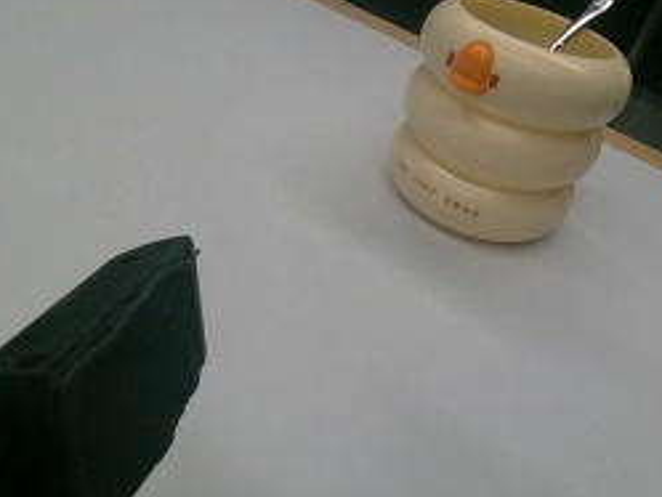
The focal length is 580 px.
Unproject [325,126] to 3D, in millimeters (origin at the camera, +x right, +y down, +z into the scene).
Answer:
(-2, -74, 351)

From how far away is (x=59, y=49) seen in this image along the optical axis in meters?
0.36

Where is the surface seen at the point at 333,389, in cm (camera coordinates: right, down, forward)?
(0.2, 4.8, 20.0)

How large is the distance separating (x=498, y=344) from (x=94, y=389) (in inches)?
7.57

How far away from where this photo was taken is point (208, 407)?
18.7cm

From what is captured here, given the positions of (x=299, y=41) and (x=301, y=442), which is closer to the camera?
(x=301, y=442)

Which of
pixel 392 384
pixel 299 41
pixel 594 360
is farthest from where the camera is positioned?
pixel 299 41

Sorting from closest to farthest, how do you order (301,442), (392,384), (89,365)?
(89,365), (301,442), (392,384)

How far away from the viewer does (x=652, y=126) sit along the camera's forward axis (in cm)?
158.5

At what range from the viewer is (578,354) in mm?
235

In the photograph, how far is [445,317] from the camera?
23.9 centimetres

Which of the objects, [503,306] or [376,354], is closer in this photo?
[376,354]

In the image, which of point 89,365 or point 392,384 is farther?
point 392,384

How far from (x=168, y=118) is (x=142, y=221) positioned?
9.4cm

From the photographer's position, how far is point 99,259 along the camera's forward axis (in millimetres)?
229

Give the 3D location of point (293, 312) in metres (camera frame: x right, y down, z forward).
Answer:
(-0.013, 0.024, 0.226)

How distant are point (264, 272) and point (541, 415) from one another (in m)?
0.12

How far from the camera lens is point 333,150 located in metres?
0.33

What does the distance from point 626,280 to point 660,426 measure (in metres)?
0.09

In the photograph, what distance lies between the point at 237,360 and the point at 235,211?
86mm

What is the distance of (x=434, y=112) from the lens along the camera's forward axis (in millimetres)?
260

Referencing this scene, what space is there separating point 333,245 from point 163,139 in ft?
0.36

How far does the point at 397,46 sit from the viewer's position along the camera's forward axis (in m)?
0.50
